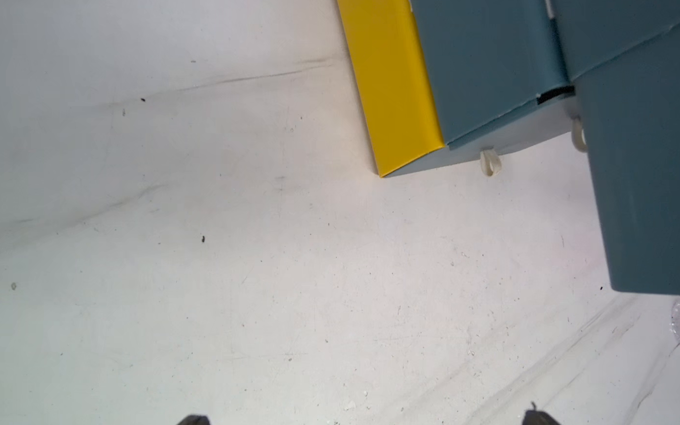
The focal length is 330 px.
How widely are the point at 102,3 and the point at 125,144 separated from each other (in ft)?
0.252

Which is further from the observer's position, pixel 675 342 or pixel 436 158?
pixel 675 342

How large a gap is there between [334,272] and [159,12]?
0.191 meters

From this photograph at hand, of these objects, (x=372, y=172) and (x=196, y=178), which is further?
(x=372, y=172)

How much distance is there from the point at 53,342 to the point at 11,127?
0.336 feet

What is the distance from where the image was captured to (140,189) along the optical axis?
19.4 cm

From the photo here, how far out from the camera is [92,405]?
0.167 metres

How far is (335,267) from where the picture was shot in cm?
24.3

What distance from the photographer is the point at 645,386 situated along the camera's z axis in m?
0.436

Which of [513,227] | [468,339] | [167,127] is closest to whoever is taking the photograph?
[167,127]

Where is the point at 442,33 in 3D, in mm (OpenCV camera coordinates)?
(58, -94, 191)

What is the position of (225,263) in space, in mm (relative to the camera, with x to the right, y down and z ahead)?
(-71, 31, 208)

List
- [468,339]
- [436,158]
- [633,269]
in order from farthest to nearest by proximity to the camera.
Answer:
1. [468,339]
2. [436,158]
3. [633,269]

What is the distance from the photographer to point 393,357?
0.254m

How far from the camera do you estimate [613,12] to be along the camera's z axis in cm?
12.4

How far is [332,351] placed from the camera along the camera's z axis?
23.1 cm

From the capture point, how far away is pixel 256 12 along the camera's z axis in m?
0.246

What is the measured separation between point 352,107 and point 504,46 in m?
0.131

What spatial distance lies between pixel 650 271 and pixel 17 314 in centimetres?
28.3

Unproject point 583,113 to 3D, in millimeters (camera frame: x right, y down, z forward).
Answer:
(104, -39, 139)

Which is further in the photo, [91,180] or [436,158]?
[436,158]

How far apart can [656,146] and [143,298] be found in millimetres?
246

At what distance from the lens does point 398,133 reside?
0.235 meters
